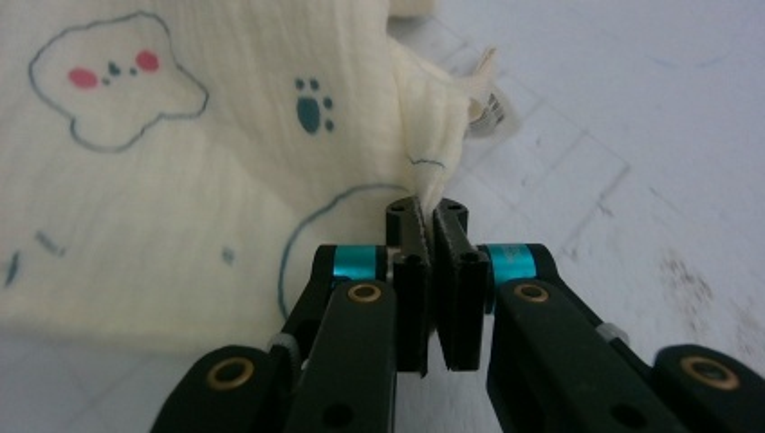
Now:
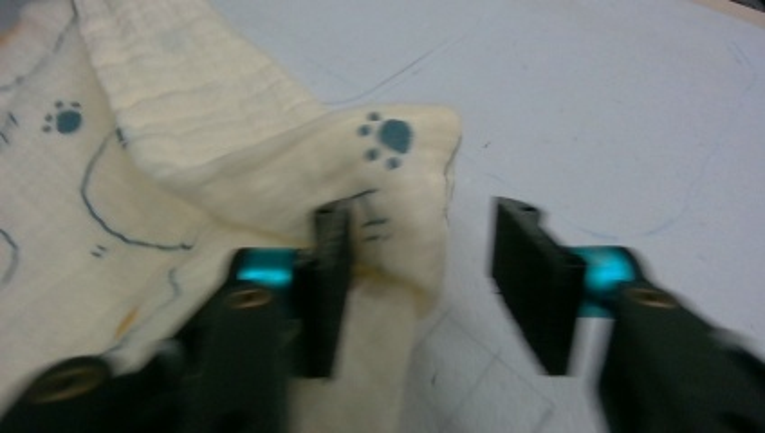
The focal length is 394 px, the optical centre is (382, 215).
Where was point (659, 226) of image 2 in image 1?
[710, 61]
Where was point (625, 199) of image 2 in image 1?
[683, 39]
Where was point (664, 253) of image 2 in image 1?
[713, 80]
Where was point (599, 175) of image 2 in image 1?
[662, 20]
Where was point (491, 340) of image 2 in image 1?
[580, 120]
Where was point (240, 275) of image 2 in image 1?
on the gripper
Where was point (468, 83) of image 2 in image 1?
out of view
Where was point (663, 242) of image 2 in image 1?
[712, 72]
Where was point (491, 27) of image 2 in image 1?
out of view
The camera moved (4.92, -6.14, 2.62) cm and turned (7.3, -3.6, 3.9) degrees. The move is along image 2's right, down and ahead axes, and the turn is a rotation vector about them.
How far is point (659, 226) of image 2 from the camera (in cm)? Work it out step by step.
Match in image 1: (710, 61)
Lens distortion: small
Corrected for the turn = (710, 61) rotated by (-7.3, 3.6, -3.9) degrees = (728, 87)
Parallax in y = 87 - 226 = -139 px
Pixels from centre = 87 - 215 = -128 px
Depth = (focal length * move down - pixels from centre * move ahead) / parallax = (394 * (-6.14) - (-128) * 2.62) / (-139) = (-2419.16 - (-335.36)) / (-139) = -2083.8 / (-139) = 15.0 cm
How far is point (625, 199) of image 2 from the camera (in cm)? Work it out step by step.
Match in image 1: (683, 39)
Lens distortion: small
Corrected for the turn = (683, 39) rotated by (-7.3, 3.6, -3.9) degrees = (696, 69)
Parallax in y = 69 - 199 = -130 px
Pixels from centre = 69 - 215 = -146 px
Depth = (focal length * move down - pixels from centre * move ahead) / parallax = (394 * (-6.14) - (-146) * 2.62) / (-130) = (-2419.16 - (-382.52)) / (-130) = -2036.64 / (-130) = 15.7 cm
